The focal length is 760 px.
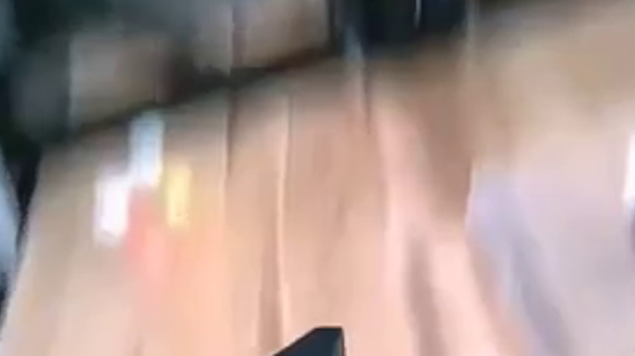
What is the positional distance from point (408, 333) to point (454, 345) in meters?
0.032

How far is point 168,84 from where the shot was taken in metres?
0.727

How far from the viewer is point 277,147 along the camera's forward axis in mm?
634

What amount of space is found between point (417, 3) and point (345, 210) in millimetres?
211

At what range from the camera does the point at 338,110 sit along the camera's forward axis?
64.0 centimetres

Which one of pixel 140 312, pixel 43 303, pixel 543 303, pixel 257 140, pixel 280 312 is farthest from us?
pixel 257 140

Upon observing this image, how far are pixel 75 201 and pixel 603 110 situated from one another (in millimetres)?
444

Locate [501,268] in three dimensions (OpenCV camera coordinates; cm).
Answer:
(11.7, 5.7, 46.5)

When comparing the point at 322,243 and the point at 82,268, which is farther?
the point at 82,268

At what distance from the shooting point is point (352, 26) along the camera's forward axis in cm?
68.2

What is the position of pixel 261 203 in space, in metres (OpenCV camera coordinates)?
(-0.041, 0.020, 0.592)

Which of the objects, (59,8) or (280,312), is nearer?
(280,312)

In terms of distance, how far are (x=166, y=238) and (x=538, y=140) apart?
0.962ft

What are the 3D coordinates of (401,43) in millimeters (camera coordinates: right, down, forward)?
(75, -117, 663)

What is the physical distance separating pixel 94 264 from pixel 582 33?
43.0cm

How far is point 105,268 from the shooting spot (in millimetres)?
604

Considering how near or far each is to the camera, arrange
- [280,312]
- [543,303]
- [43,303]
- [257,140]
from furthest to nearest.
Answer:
[257,140] → [43,303] → [280,312] → [543,303]

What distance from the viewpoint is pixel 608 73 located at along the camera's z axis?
0.555 metres

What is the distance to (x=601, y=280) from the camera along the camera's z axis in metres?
0.431

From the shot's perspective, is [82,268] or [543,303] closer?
[543,303]

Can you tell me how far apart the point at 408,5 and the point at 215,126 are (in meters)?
0.199

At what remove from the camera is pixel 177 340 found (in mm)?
524

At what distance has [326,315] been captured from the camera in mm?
492
